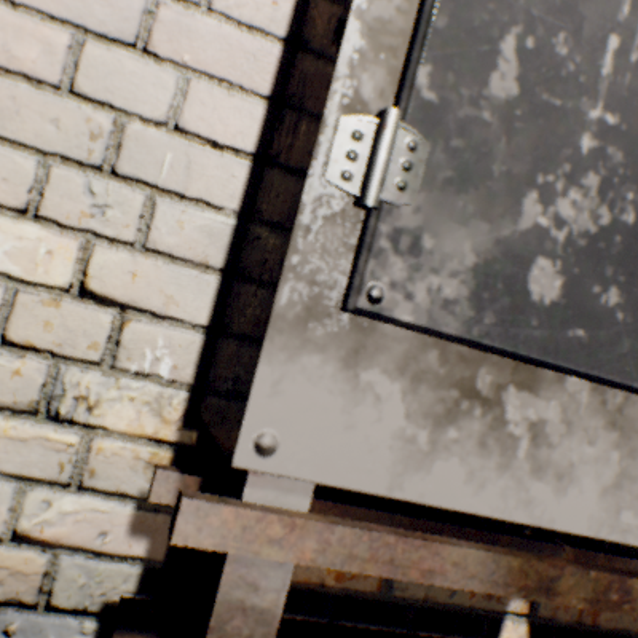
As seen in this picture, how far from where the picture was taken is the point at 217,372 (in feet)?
2.14

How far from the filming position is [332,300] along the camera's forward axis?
519mm

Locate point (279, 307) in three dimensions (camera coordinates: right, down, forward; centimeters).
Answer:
(-4, -1, 50)

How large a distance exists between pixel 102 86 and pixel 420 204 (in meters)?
0.49

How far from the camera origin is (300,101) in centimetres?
61

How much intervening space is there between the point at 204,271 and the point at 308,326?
1.04ft

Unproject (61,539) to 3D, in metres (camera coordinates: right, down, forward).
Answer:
(-0.38, 0.33, 0.71)

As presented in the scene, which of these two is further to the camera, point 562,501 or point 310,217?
point 562,501

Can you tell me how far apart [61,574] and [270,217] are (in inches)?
24.0

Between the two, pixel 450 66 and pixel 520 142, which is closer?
pixel 450 66

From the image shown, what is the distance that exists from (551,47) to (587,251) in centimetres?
22

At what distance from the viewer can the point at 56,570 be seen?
71 centimetres

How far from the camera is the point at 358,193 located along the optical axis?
0.51 meters

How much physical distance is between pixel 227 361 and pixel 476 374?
282mm

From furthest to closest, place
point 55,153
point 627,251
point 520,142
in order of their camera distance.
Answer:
point 55,153, point 627,251, point 520,142

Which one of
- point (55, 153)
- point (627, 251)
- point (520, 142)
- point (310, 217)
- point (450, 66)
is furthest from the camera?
point (55, 153)

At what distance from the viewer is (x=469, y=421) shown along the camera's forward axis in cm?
59

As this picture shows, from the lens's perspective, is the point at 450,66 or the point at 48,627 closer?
the point at 450,66

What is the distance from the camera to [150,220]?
733 mm

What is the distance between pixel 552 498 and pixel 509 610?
52cm

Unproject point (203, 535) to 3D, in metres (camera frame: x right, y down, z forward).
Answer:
(-0.11, 0.21, 0.48)

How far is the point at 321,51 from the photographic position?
580mm

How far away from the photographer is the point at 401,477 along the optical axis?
558 millimetres
